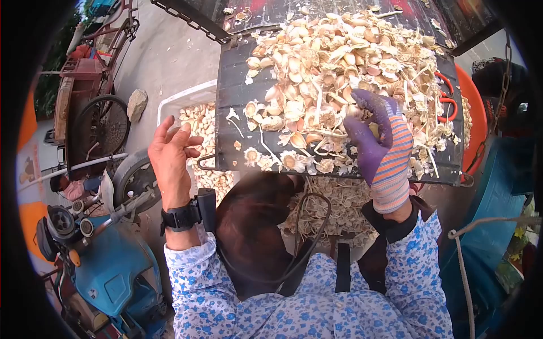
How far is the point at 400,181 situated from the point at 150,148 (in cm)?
34.1

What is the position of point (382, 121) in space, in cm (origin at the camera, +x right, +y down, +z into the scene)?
(10.5, -5.3, 15.3)

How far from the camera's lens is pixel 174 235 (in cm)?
21.0

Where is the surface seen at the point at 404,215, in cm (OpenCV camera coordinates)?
(15.4, 5.3, 17.5)

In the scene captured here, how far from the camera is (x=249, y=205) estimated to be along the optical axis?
0.326 metres

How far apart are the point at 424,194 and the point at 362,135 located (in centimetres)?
72.5

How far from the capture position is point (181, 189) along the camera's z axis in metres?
0.217

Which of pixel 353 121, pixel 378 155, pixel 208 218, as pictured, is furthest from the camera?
pixel 208 218

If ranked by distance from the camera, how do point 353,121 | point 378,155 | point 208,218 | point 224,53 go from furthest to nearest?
point 224,53
point 208,218
point 353,121
point 378,155

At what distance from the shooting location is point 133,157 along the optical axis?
21.71 inches

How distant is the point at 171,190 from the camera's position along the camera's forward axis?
20.2 centimetres

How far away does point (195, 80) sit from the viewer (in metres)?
0.805

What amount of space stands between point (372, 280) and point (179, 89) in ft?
4.022

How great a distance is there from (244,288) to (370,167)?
382mm

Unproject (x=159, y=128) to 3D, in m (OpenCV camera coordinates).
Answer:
(-0.198, -0.071, 0.223)

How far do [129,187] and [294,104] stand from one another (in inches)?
35.75

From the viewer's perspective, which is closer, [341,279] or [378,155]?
[378,155]

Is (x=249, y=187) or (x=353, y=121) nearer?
(x=353, y=121)

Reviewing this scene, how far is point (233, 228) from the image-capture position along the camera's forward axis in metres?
0.281

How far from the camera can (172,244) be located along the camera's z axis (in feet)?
0.692

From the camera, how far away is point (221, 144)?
33.8 cm

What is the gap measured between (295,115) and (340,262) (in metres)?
0.338
